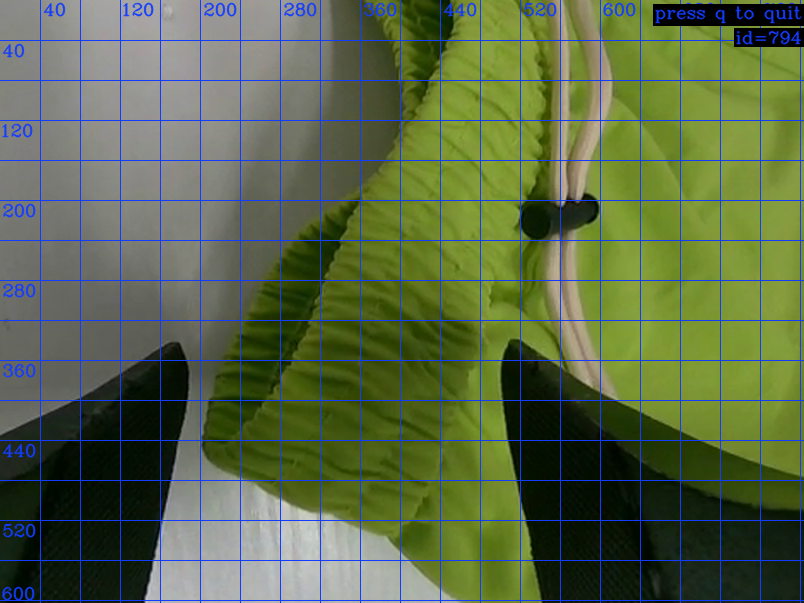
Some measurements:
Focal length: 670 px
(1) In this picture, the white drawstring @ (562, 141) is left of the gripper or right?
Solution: Right.
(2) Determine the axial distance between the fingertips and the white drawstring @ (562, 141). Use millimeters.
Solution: 43mm.
